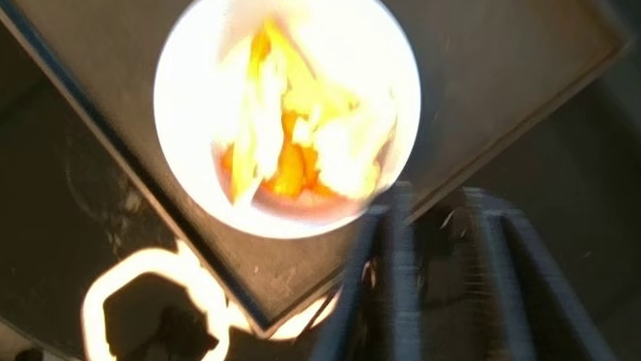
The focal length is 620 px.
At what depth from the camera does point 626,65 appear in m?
0.319

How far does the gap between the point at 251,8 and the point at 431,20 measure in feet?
0.295

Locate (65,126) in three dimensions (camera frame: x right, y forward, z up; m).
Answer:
(-0.134, 0.348, 0.028)

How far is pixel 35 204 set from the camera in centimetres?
35.0

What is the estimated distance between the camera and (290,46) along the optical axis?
1.038 ft

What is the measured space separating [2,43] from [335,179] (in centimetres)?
19.7

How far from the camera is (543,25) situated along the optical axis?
0.313m

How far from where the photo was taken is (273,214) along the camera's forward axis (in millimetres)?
297

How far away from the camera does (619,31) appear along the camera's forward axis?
0.301 m

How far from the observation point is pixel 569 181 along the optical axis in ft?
1.052

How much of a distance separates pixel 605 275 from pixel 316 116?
0.177m

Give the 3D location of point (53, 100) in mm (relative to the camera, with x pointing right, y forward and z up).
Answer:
(-140, 349, 42)

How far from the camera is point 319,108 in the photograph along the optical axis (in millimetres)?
310

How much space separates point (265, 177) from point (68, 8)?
13.8cm

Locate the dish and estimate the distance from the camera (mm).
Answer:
[194,52], 307 mm
